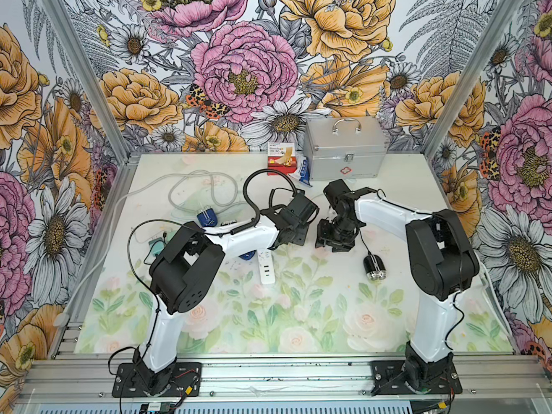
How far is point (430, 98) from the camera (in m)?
1.091
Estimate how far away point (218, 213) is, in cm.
106.7
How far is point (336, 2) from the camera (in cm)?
86.1
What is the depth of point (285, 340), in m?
0.817
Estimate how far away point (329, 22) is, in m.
0.901
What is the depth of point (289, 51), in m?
0.960
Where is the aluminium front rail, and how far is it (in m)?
(219, 378), 0.770 m
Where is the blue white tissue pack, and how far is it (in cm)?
(302, 174), 112.1 cm
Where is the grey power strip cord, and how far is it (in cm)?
(153, 184), 114.3 cm
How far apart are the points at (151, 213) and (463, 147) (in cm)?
106.1
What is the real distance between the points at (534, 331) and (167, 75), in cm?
124.0
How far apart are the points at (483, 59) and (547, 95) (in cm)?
25.5
